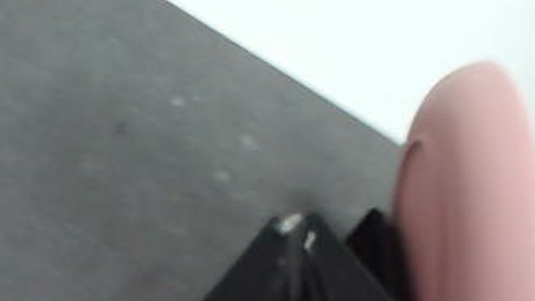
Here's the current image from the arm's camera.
Test item: indicate whether the pink plate at (474, 232) is located left or right of the gripper.

Confirmed: right.

Tell me the along-axis distance from the gripper's tips to the pink plate at (474, 232). Answer in cm.

Around 14.0cm forward.

